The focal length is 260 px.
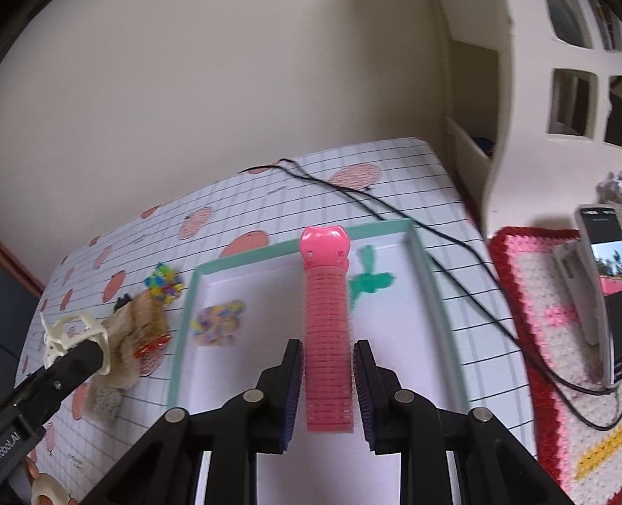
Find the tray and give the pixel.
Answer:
[427,277]

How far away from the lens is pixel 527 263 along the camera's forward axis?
0.190 meters

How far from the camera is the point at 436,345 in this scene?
0.553 feet

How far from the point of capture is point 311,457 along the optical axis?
142 mm

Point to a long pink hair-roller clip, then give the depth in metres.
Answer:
(327, 315), 0.119 metres

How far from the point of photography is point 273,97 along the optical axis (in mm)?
409

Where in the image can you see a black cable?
(405,216)

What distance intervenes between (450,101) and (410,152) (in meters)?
0.157

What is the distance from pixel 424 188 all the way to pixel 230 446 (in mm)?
311

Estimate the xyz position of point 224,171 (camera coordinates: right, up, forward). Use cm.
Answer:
(-18.7, 17.8, 52.8)

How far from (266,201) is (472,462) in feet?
1.173

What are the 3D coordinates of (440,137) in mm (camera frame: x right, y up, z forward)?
(247, 231, 430)

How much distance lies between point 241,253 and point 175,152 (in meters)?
0.392

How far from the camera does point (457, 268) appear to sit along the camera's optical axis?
207 millimetres

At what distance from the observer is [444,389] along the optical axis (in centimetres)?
14.6

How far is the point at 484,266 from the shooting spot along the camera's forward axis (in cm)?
19.8

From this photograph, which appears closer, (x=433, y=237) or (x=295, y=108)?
(x=433, y=237)

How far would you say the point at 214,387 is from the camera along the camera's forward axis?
19.9cm

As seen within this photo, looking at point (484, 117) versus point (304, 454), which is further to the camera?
point (484, 117)

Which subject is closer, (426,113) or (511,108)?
(511,108)
